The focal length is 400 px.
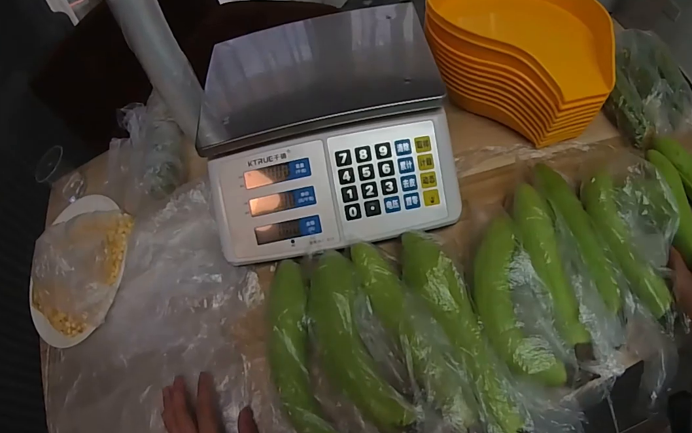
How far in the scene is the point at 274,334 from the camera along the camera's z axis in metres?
0.396

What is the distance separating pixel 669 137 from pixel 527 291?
36.1cm

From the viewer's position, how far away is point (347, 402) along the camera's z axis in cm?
36.6

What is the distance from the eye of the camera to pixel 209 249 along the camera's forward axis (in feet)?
1.616

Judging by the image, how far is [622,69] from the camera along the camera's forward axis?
49.7cm

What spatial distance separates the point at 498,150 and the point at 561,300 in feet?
0.725

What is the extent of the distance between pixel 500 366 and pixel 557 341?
0.064 m

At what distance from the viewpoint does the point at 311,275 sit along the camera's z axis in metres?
0.440

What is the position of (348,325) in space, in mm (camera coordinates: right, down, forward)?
(1, 106, 388)

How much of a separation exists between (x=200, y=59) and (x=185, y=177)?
109.8 centimetres

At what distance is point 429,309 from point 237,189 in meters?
0.252

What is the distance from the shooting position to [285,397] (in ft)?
1.239

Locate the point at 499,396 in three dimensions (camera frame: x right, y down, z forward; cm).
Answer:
(13.9, 16.9, 33.0)

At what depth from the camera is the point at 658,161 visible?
425mm

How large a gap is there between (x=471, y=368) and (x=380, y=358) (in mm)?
95

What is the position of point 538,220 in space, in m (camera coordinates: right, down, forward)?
(0.210, 0.001, 0.406)

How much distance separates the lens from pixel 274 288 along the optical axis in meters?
0.445

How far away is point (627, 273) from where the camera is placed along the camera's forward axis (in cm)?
36.5
